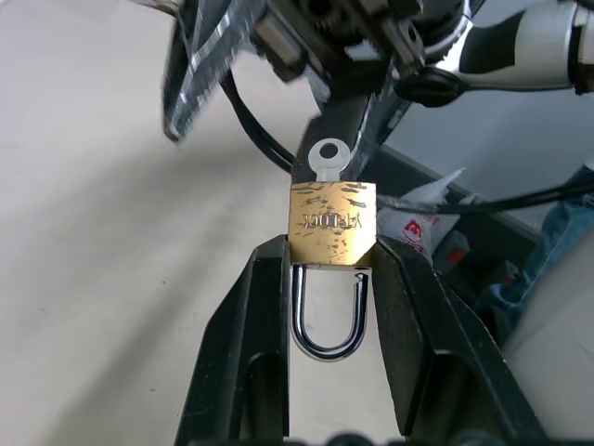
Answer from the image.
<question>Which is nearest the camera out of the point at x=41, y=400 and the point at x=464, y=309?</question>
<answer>point at x=464, y=309</answer>
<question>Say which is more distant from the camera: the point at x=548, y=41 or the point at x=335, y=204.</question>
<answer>point at x=548, y=41</answer>
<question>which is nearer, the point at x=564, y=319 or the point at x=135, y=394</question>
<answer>point at x=135, y=394</answer>
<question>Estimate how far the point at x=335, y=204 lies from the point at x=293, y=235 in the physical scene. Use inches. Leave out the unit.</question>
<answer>0.6</answer>
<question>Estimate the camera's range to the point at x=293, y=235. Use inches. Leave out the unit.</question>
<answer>3.8</answer>
